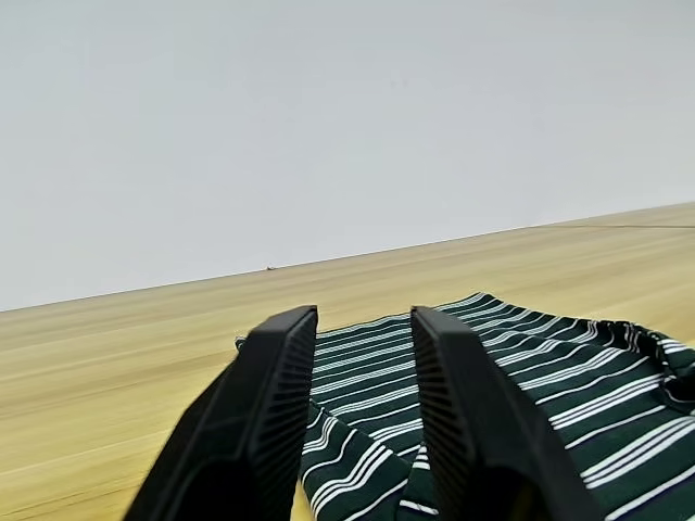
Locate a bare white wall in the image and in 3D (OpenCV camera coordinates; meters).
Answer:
(348, 109), at (-0.012, -0.331, 0.632)

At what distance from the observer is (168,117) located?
0.568 metres

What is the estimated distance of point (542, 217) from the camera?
795mm

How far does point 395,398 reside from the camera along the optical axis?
0.244 m

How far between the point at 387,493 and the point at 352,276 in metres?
0.418

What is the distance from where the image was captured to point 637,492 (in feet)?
0.515

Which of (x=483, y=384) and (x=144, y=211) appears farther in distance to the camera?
(x=144, y=211)

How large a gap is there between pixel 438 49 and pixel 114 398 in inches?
29.86

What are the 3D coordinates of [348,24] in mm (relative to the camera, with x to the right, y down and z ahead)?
(-12, -467, 598)

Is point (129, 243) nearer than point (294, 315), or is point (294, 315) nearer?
point (294, 315)

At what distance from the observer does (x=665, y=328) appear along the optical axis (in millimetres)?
309

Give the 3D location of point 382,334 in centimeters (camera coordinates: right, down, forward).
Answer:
(3.0, 5.7, 34.8)

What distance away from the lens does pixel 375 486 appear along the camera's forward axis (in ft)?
0.560

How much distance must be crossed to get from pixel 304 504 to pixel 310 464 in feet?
0.070

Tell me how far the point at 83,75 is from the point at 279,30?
1.078 feet

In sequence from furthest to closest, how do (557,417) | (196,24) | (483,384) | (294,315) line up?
(196,24) → (557,417) → (294,315) → (483,384)

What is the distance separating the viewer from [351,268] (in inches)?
24.30

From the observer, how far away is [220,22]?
554 millimetres
